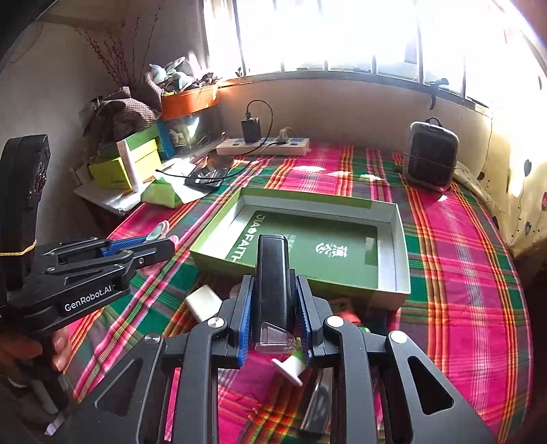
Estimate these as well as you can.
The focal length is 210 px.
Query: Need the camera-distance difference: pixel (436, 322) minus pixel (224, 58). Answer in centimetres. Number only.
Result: -39.5
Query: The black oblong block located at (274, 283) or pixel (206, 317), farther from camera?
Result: pixel (206, 317)
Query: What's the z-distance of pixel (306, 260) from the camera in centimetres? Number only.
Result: 24.7
